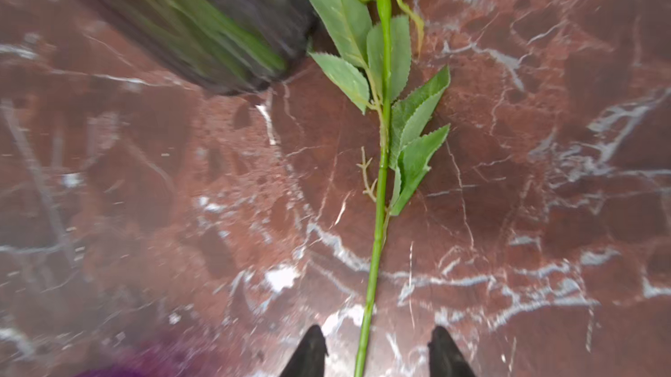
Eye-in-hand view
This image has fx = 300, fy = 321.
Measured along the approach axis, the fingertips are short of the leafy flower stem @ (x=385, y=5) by 12.7cm.
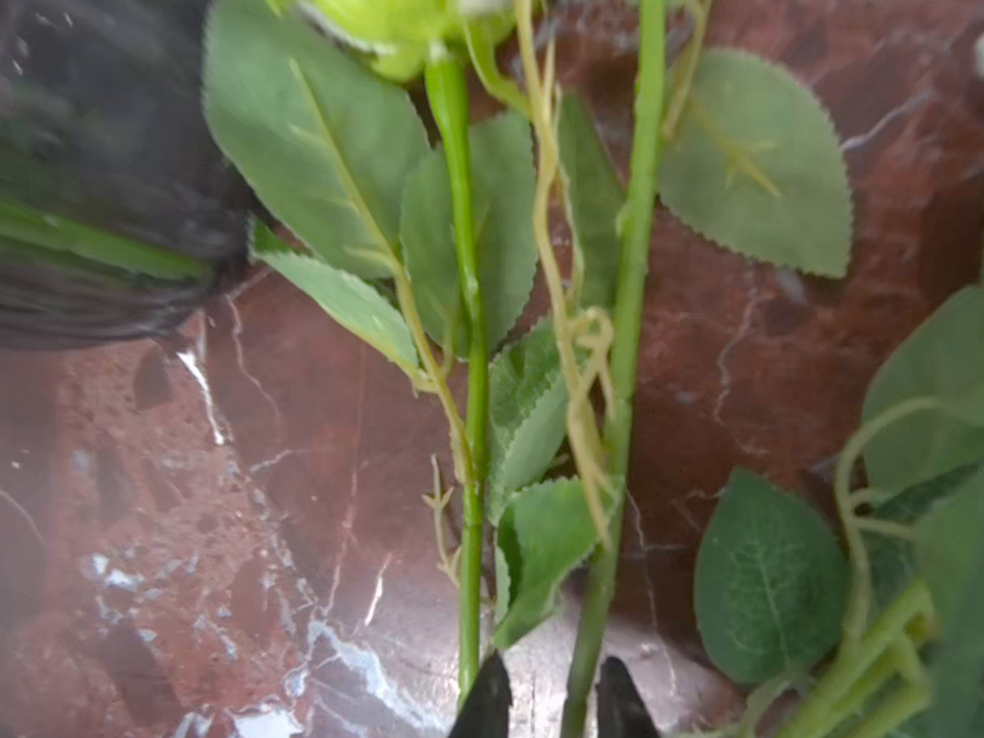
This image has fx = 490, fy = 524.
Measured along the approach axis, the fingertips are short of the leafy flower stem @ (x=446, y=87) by 5.1cm.
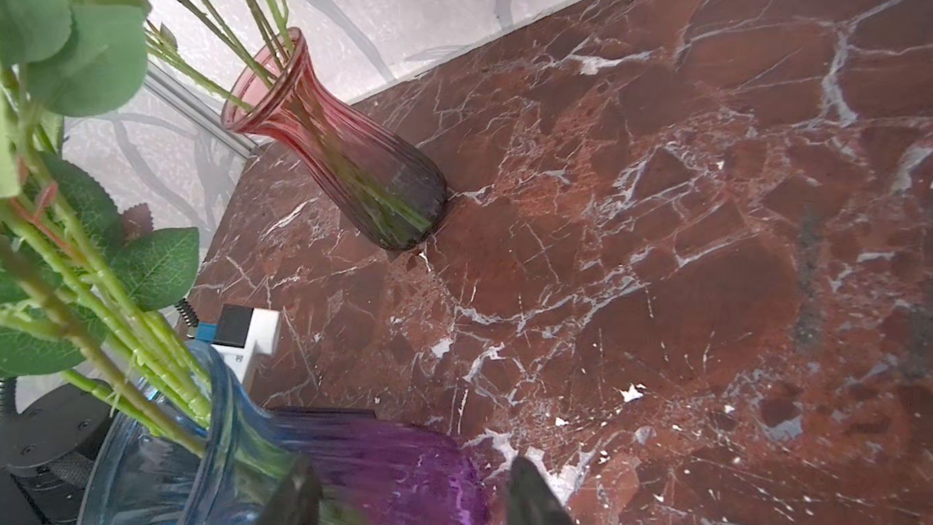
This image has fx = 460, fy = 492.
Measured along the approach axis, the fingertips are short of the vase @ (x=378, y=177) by 34.3cm.
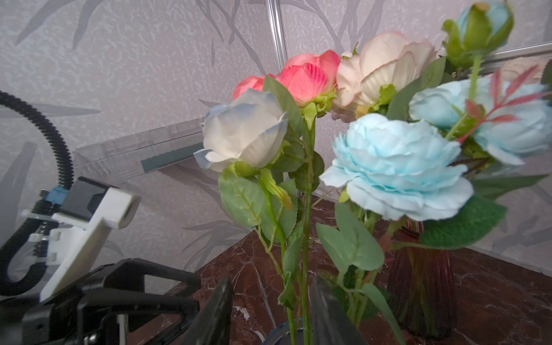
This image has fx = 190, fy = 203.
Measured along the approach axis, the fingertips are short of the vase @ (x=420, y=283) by 14.2cm.
